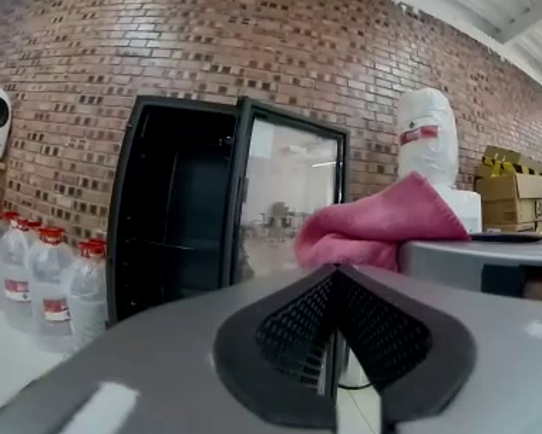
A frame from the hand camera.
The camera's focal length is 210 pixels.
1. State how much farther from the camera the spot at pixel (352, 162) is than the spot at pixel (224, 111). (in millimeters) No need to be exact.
390
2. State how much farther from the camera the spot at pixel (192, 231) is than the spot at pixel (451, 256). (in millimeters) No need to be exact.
863
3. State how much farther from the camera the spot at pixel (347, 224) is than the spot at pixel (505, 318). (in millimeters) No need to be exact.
97
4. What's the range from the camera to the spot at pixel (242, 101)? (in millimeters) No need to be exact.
571
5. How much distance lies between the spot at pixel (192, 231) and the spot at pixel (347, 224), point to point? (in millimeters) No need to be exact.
896
